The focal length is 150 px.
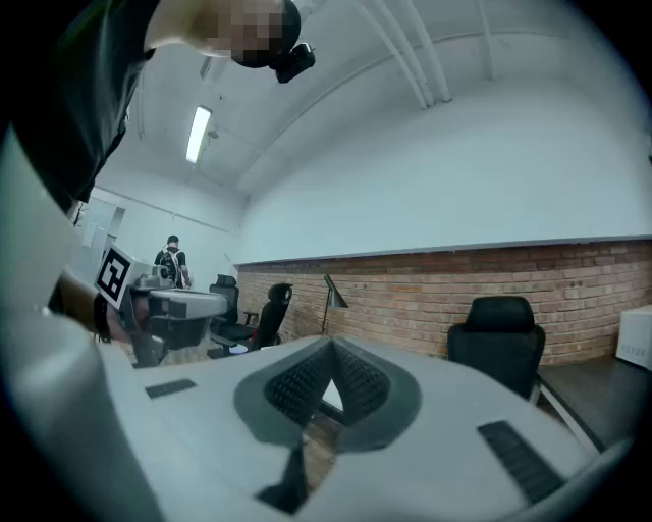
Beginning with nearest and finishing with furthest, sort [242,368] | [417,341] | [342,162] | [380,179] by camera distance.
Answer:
[242,368] → [417,341] → [380,179] → [342,162]

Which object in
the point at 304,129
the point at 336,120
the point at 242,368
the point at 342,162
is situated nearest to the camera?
the point at 242,368

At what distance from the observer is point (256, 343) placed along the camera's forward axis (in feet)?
3.499

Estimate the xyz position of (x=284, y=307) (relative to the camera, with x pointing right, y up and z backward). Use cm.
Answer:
(-43.0, -43.9, -134.6)

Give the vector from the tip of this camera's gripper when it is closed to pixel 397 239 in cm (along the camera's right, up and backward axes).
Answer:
(42.9, 18.3, -83.4)

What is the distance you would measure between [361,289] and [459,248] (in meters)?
0.730

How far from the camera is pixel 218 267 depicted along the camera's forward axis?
9.676 ft

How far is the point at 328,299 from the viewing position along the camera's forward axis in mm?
1143

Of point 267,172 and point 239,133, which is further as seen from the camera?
point 267,172

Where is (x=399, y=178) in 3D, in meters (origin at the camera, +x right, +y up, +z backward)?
(0.506, 0.599, -1.021)

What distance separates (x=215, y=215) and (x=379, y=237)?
12.122ft

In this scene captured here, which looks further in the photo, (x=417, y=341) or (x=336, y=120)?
(x=336, y=120)

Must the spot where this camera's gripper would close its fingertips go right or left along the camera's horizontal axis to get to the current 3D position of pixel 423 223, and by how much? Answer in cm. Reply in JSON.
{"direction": "right", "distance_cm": 56.5}

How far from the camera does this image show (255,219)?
2.831 meters

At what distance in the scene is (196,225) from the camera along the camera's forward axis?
265.6cm

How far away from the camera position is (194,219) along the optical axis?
8.637 feet

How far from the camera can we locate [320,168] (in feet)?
5.695

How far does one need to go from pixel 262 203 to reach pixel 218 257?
1569 millimetres

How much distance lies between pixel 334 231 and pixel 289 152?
203.4 centimetres

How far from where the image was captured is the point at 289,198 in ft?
6.705

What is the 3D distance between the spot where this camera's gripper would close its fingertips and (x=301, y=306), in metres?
1.558

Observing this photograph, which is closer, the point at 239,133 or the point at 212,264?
the point at 239,133

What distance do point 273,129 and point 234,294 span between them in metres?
2.632

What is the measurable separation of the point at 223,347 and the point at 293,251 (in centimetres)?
112.5

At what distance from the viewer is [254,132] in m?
1.911

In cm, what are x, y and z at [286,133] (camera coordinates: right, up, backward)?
(-69.5, 195.0, -194.4)

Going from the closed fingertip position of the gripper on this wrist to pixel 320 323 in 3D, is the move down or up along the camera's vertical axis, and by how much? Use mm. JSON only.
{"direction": "down", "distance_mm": 533}
